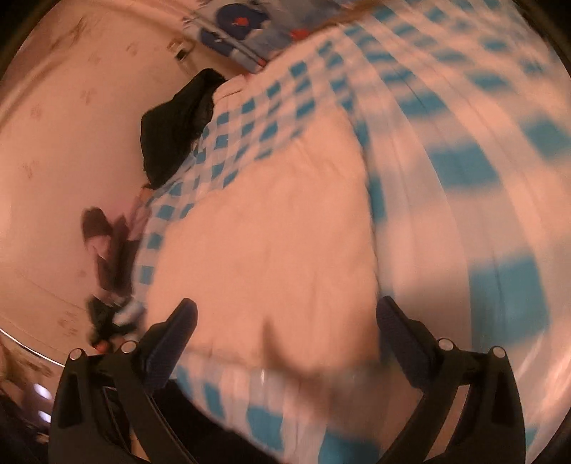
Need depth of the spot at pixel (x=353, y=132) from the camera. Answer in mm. I'd estimate 228 mm.
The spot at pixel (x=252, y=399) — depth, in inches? Roughly 7.1 in from the viewpoint.
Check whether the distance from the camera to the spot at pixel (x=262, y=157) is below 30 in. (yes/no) Yes
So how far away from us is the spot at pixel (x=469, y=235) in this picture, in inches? Roughly 4.5 in.
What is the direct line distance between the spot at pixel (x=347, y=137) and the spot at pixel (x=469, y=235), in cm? approx 16.4 cm
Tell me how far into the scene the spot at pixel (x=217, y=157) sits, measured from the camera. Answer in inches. I'd estimate 25.2 in.
